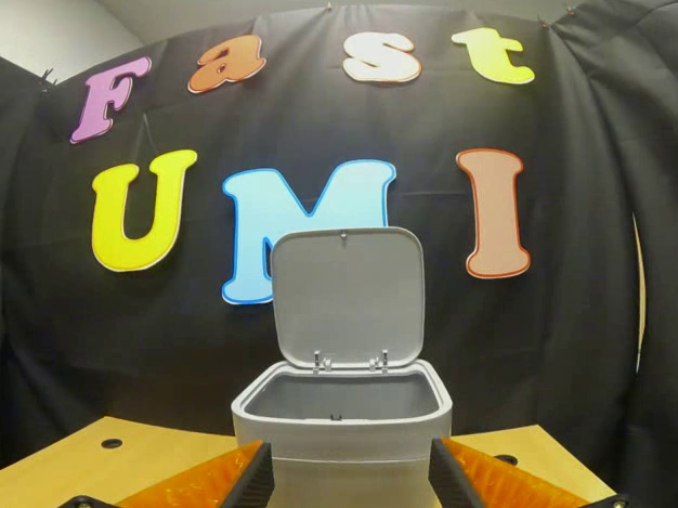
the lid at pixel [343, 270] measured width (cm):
18.8
